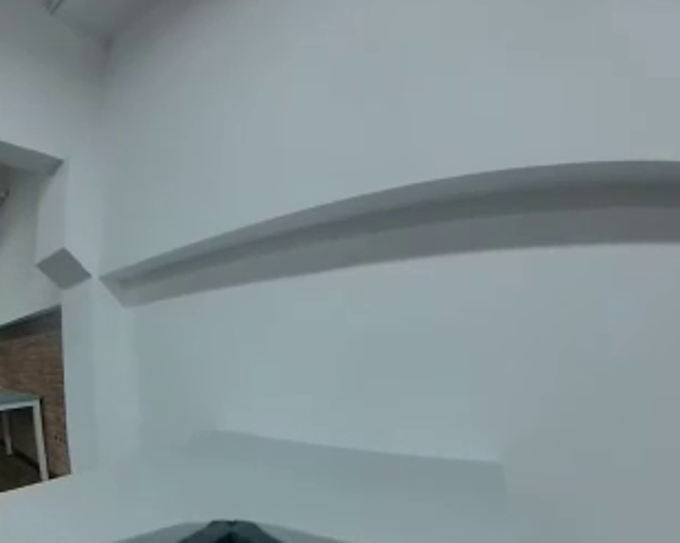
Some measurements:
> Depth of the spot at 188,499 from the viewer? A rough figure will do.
Depth: 56 centimetres.
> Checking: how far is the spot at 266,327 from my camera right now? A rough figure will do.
It's roughly 120 centimetres from the lens.
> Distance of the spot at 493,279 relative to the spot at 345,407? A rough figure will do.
That's roughly 59 centimetres.
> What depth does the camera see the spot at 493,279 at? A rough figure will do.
Looks like 98 centimetres.
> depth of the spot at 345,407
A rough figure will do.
Its depth is about 105 centimetres.
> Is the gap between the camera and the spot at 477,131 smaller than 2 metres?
yes
